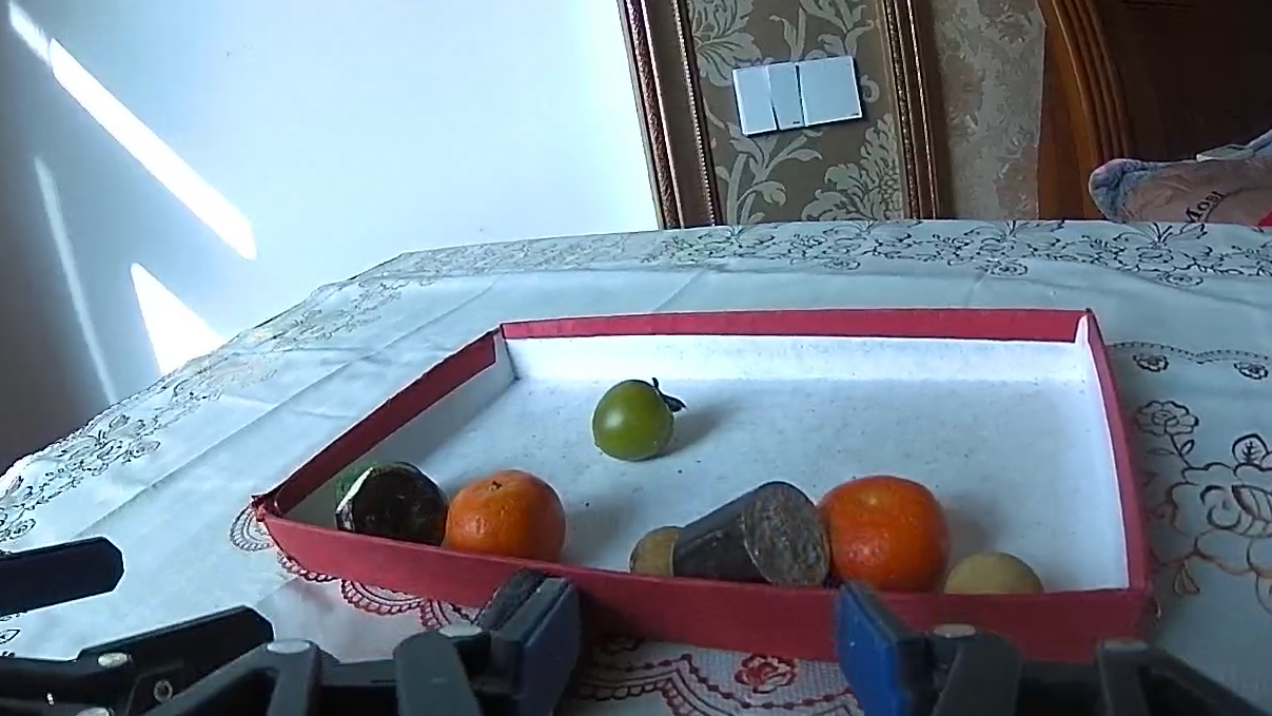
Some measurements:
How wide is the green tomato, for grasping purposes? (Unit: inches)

about 1.4 inches

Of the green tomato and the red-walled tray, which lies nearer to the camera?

the red-walled tray

